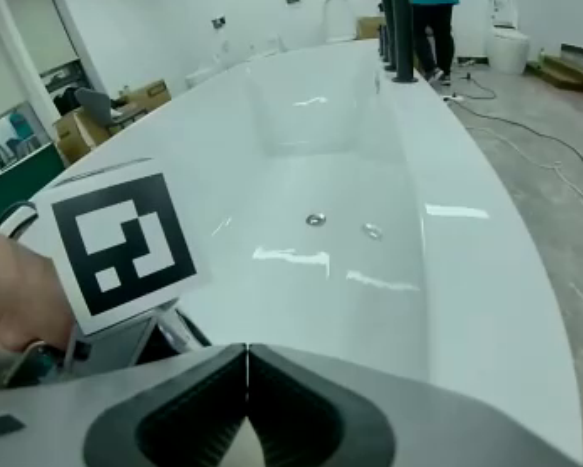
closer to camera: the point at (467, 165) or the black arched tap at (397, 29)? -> point at (467, 165)
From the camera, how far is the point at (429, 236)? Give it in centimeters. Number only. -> 14.1
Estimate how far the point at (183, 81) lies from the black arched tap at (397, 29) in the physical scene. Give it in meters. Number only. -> 4.320
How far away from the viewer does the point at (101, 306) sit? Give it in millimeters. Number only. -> 85
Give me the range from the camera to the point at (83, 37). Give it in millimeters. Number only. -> 1893
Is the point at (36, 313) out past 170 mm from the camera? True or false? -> false
